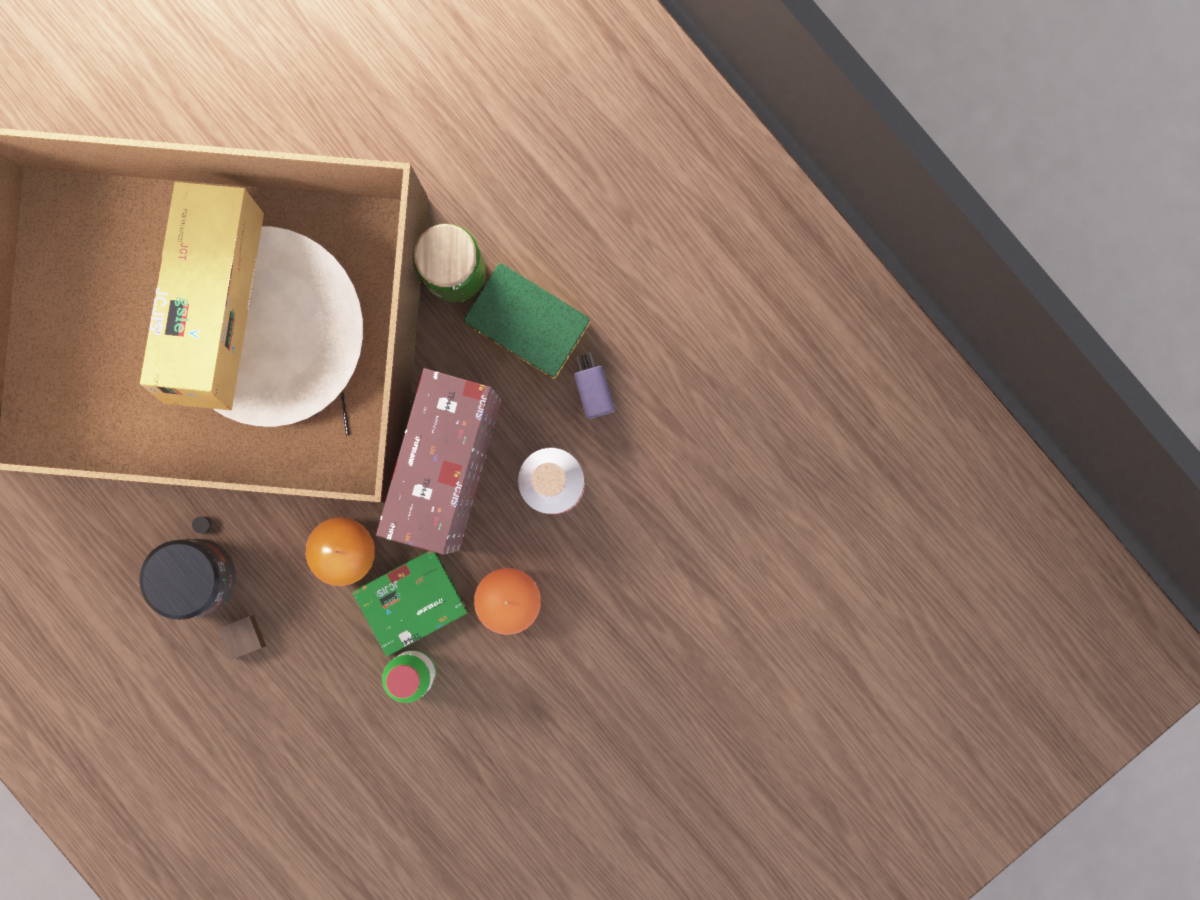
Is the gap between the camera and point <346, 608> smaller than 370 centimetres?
Yes
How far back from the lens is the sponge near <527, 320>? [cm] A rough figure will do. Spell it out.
Two hundred twenty-nine centimetres
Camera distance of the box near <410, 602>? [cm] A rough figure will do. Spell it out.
Two hundred twenty-eight centimetres
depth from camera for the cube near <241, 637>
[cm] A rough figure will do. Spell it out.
Two hundred twenty-eight centimetres
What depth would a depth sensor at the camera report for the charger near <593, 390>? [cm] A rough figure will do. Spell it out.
Two hundred twenty-nine centimetres
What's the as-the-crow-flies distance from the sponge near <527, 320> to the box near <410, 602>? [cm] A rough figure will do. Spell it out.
Twenty-nine centimetres
